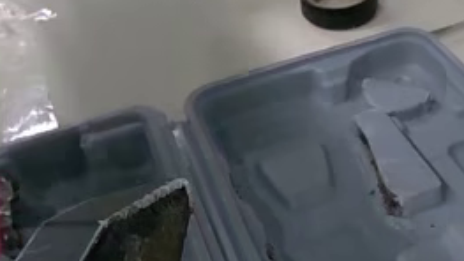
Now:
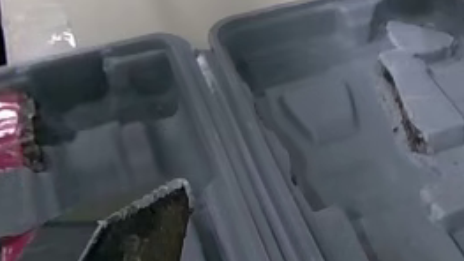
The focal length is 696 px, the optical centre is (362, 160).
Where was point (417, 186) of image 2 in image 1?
[394, 251]
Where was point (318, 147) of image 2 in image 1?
[295, 215]
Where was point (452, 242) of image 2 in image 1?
out of view
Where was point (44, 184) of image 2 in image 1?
out of view
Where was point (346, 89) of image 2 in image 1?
[322, 152]
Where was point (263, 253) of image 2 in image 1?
out of view
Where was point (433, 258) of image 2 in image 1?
out of view
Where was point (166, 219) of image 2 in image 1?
on the gripper
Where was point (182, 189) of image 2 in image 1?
on the gripper
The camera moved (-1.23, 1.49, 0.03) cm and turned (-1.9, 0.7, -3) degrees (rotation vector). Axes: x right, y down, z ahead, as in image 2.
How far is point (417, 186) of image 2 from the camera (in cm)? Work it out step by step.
Match in image 1: (394, 251)
Lens distortion: small
Without the rotation = (394, 251) rotated by (1.9, -0.7, 3) degrees = (381, 229)
Parallax in y = 229 - 186 = 43 px
Pixels from centre = 229 - 160 = 69 px
Depth = (focal length * move down - pixels from centre * move ahead) / parallax = (696 * 1.49 - 69 * 0.03) / 43 = (1037.04 - 2.07) / 43 = 1034.97 / 43 = 24.1 cm
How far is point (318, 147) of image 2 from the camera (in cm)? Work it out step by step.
Match in image 1: (295, 215)
Lens distortion: small
Without the rotation = (295, 215) rotated by (1.9, -0.7, 3) degrees = (284, 188)
Parallax in y = 188 - 147 = 41 px
Pixels from centre = 188 - 160 = 28 px
Depth = (focal length * move down - pixels from centre * move ahead) / parallax = (696 * 1.49 - 28 * 0.03) / 41 = (1037.04 - 0.84) / 41 = 1036.2 / 41 = 25.3 cm
